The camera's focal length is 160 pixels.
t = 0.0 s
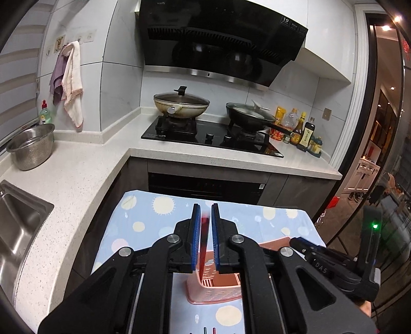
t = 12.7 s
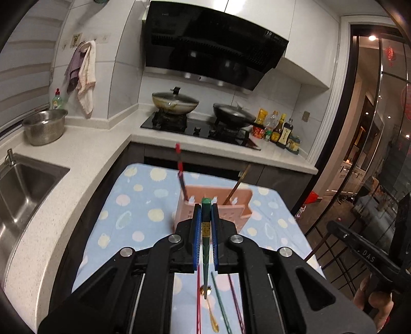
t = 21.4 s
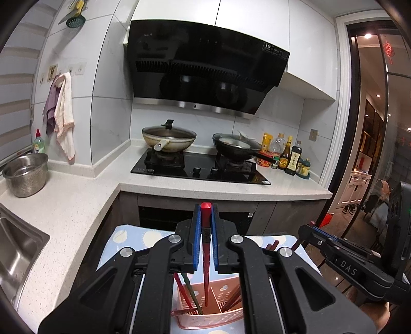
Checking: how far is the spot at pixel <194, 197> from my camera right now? around 685 millimetres
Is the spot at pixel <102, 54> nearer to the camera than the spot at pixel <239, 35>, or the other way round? the spot at pixel <102, 54>
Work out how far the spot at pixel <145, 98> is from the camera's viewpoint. around 966 millimetres
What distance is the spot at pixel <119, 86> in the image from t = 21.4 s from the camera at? around 722 millimetres
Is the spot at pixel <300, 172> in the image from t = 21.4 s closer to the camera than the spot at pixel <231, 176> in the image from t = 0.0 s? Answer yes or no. no
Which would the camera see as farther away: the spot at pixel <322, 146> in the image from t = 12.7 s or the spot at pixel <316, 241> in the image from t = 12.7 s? the spot at pixel <316, 241> in the image from t = 12.7 s
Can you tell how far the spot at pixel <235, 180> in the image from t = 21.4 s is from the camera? around 828 millimetres
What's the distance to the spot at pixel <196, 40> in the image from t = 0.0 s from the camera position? around 705 millimetres
